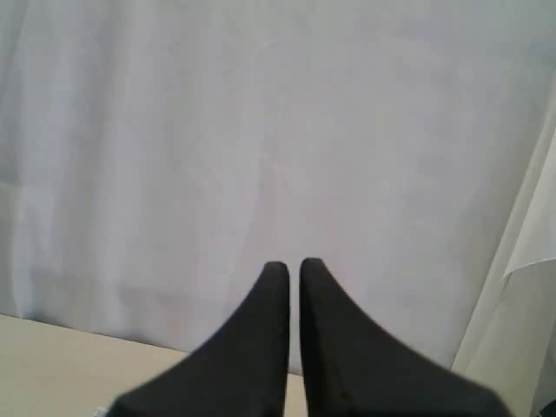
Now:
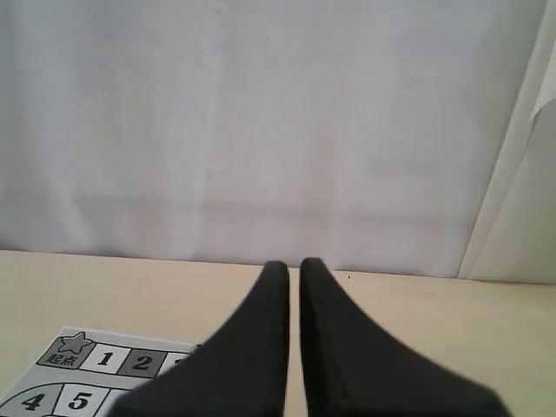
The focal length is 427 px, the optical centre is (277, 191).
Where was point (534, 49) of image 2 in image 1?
[508, 222]
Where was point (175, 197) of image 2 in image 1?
[202, 298]
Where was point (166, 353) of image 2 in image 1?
out of view
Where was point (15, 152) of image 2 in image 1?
[79, 245]
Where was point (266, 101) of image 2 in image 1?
[288, 232]
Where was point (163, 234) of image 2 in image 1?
[186, 329]
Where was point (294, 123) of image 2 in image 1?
[309, 252]
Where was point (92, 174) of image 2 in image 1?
[137, 270]
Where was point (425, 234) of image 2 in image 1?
hidden
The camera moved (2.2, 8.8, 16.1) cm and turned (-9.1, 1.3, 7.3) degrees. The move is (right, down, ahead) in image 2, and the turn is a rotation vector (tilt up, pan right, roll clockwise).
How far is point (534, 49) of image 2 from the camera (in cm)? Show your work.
In image 1: (508, 222)
Lens distortion: small
With the camera's turn undone = (508, 222) rotated by (9.1, -1.3, -7.3) degrees = (495, 125)
Disparity in y = 125 − 49 = 76 px
Pixels from centre = 125 − 191 = -66 px
Depth = (focal length × move down − pixels from centre × move ahead) / disparity = (427 × 8.8 − (-66) × 16.1) / 76 = (3757.6 − (-1062.6)) / 76 = 4820.2 / 76 = 63.4 cm
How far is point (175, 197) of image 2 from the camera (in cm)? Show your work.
In image 1: (202, 298)
Lens distortion: small
With the camera's turn undone = (202, 298) rotated by (9.1, -1.3, -7.3) degrees = (204, 238)
Disparity in y = 238 − 197 = 41 px
Pixels from centre = 238 − 191 = 47 px
Depth = (focal length × move down − pixels from centre × move ahead) / disparity = (427 × 8.8 − 47 × 16.1) / 41 = (3757.6 − 756.7) / 41 = 3000.9 / 41 = 73.2 cm
